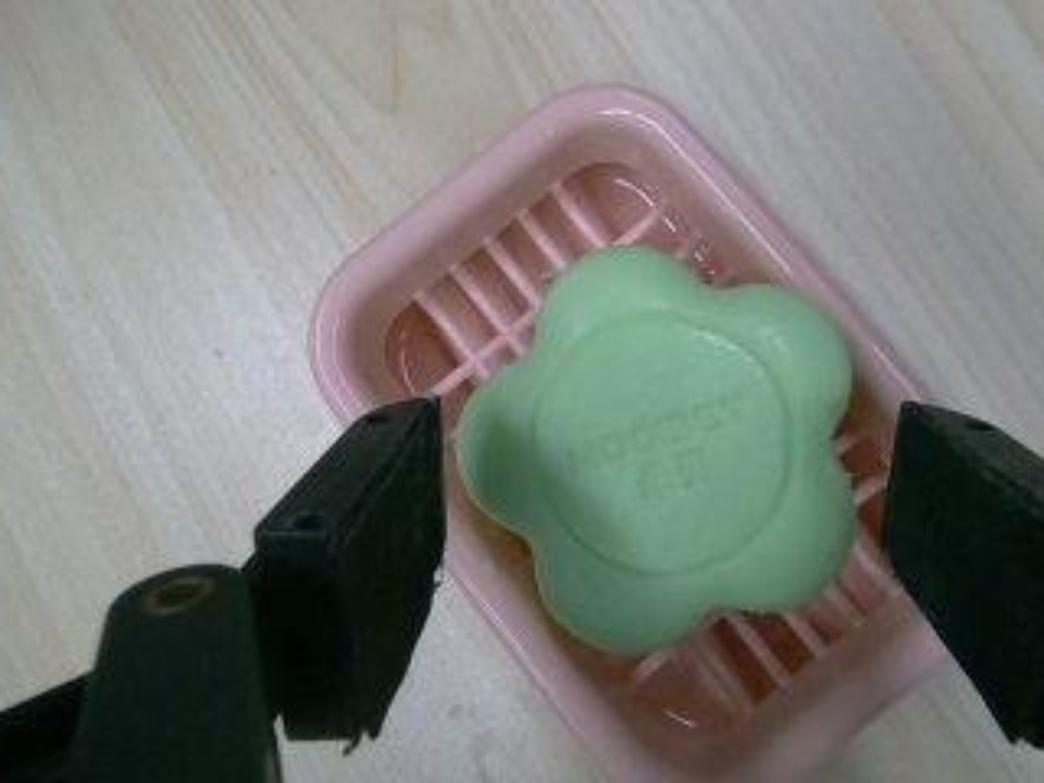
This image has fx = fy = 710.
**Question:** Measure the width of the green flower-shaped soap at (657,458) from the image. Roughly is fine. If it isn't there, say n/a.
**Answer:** 58mm

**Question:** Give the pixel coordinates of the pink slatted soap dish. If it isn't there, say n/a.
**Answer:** (380,311)

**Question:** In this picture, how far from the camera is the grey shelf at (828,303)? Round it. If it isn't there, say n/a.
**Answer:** n/a

